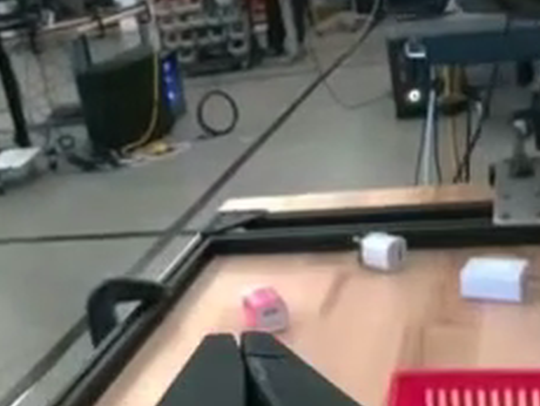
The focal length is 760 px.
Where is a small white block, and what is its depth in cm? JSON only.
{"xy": [494, 278], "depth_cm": 61.0}
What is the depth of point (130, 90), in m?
4.363
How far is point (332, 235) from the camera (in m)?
0.769
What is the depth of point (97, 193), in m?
3.986
